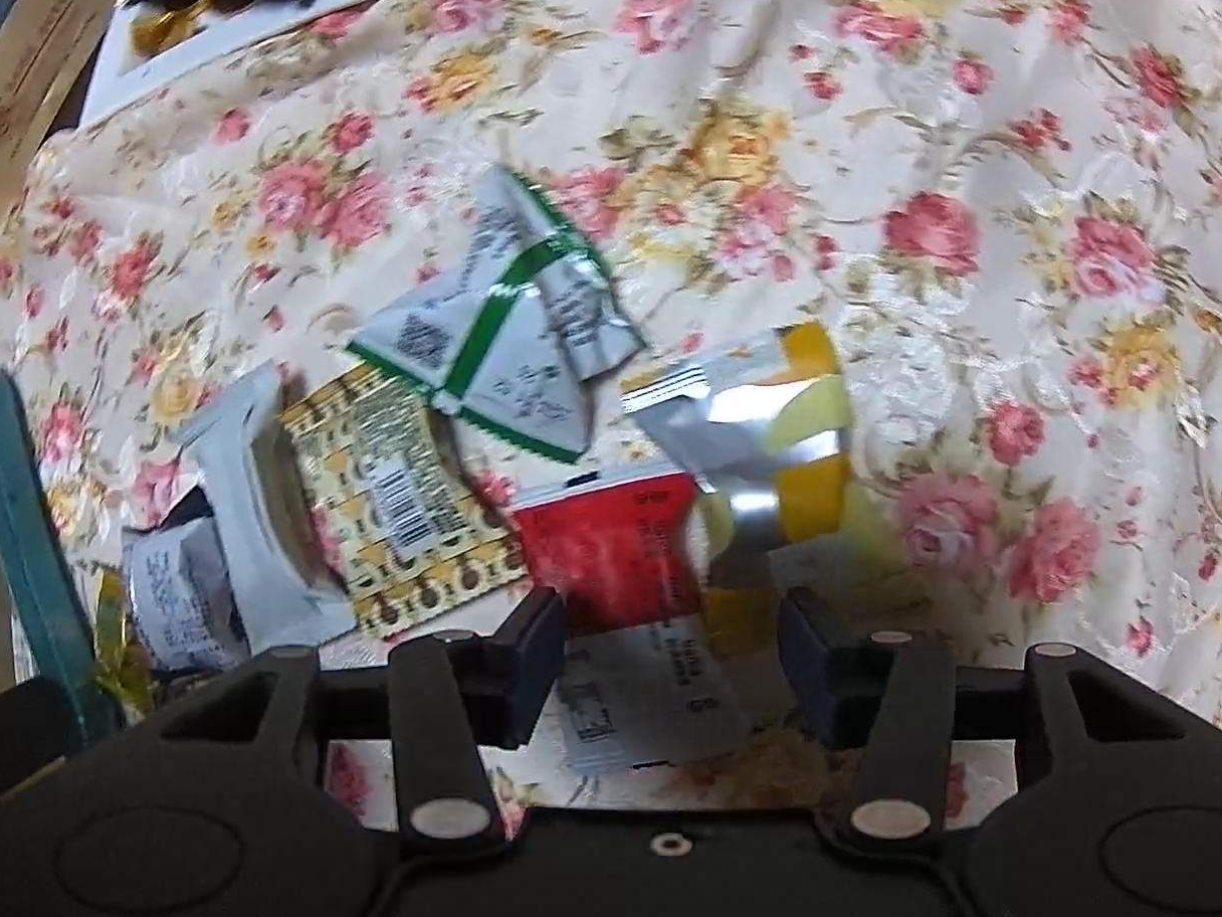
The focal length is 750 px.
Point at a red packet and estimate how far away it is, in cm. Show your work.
Location: (604, 540)
Opposite edges: (526, 566), (680, 537)
Span in pixels = √((680 - 526)² + (566 - 537)²) = 157 px
Real span ≈ 3.8 cm
Depth = focal length · real span / span in pixels = 750 · 3.8 / 157 = 18.2 cm
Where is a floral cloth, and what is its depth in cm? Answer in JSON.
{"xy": [1117, 244], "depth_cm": 17.8}
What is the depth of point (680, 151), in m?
0.194
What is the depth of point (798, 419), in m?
0.168
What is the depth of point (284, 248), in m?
0.210
